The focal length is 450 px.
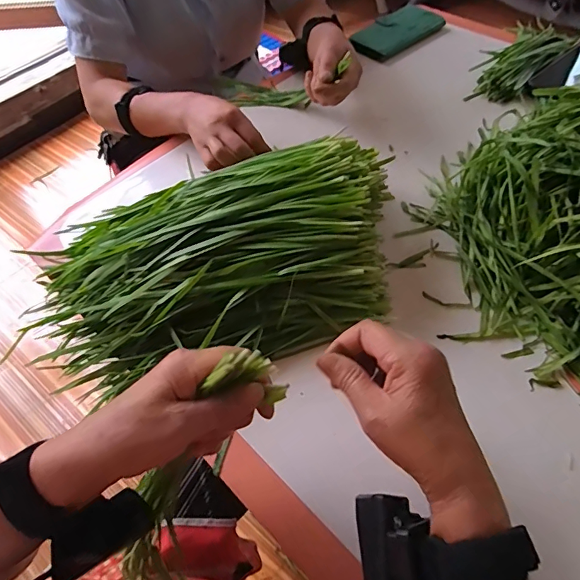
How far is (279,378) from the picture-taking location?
41.7 cm

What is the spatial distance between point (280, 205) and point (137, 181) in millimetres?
273

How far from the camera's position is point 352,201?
1.352 feet

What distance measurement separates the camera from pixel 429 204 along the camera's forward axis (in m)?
0.535

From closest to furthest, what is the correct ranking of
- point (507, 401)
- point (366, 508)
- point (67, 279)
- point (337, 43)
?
point (366, 508) → point (507, 401) → point (67, 279) → point (337, 43)

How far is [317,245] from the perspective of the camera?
0.412 m

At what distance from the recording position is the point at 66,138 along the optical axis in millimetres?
1880

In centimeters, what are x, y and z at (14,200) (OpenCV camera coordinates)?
(-107.9, -35.0, 173.8)

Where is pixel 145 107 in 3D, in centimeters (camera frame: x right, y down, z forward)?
(-19.2, -24.4, 59.3)

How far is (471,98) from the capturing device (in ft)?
2.131

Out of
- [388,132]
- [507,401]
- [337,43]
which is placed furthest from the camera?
[388,132]

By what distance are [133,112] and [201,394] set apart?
485mm

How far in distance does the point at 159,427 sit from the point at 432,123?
0.549 meters

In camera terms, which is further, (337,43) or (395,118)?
(395,118)

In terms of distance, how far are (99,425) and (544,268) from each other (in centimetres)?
39.7

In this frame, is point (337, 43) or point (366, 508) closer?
point (366, 508)

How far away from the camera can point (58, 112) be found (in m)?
1.884

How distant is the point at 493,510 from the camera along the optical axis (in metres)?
0.259

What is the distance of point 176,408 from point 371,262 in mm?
225

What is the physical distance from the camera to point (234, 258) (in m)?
0.418

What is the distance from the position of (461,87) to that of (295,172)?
387 millimetres

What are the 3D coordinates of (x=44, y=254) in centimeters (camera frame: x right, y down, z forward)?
(-28.5, -4.1, 51.6)

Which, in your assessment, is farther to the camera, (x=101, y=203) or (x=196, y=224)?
(x=101, y=203)
